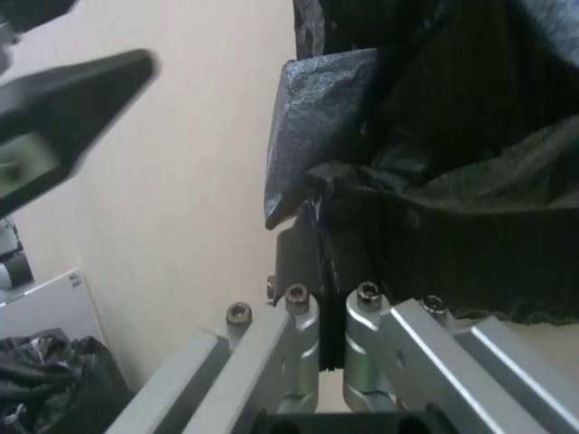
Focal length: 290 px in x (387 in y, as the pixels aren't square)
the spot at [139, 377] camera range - 98.4 centimetres
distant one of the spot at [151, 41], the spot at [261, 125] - the spot at [151, 41]
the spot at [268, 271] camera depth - 48.2 centimetres
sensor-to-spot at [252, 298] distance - 53.4 centimetres
